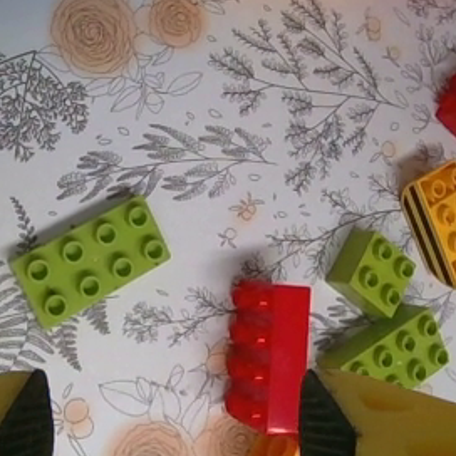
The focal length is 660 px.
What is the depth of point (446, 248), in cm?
34.1
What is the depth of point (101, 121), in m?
0.292
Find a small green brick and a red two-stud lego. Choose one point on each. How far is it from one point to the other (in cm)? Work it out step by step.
Small green brick: at (371, 274), depth ≈ 31.9 cm
Red two-stud lego: at (270, 327), depth ≈ 28.3 cm
Difference across the image ≈ 5.8 cm
Depth difference = 31.9 − 28.3 = 3.6 cm
Straight-line distance = √(difference across the image² + depth difference²) = √(5.8² + 3.6²) = 6.8 cm
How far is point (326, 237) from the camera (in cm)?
33.4
